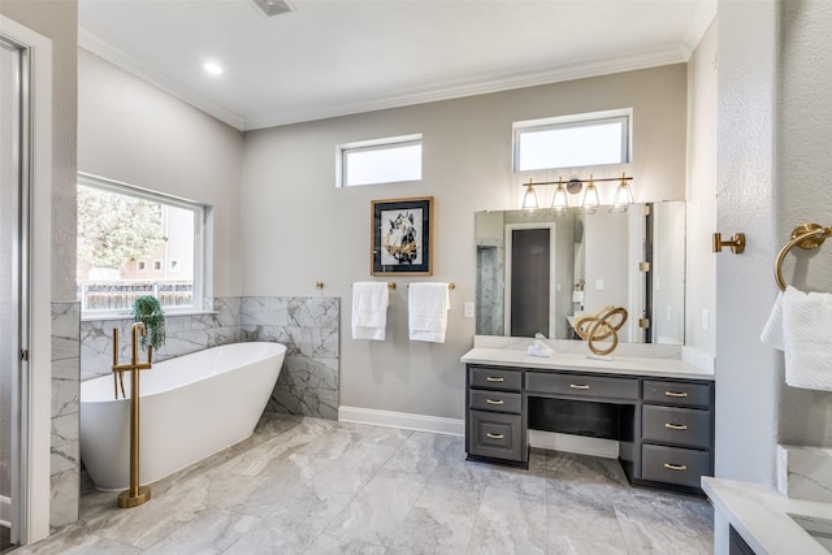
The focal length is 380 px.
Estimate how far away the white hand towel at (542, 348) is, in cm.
265.4
